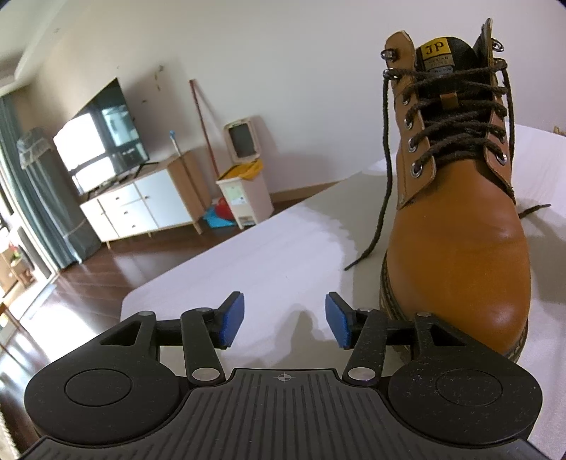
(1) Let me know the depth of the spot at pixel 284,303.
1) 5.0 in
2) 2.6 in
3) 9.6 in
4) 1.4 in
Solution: 3)
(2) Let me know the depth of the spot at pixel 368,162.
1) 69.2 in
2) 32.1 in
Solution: 1)
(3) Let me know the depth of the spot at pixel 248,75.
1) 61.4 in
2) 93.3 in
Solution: 1)
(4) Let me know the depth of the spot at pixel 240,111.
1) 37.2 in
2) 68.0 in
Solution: 2)
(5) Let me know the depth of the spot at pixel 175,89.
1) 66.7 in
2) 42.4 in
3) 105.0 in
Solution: 1)
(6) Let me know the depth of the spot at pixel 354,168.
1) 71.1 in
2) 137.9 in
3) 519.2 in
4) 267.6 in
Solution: 1)
